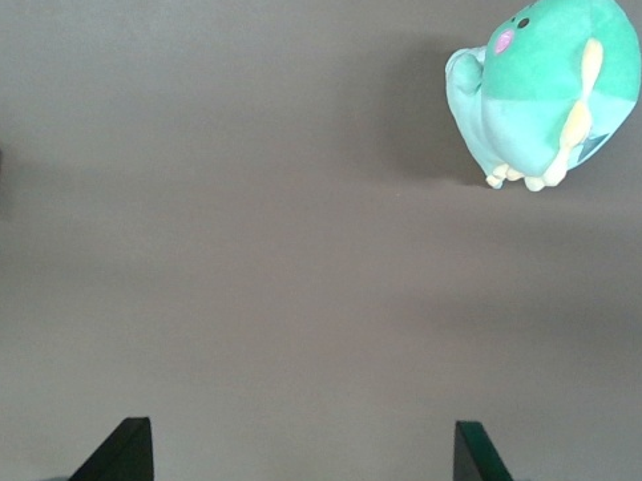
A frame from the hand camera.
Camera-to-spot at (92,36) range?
That's 51.2 centimetres.
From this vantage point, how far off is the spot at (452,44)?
Roughly 48.5 centimetres.
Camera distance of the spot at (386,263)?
Estimated at 54.9 centimetres.
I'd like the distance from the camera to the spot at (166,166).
It's 54.1 centimetres away.
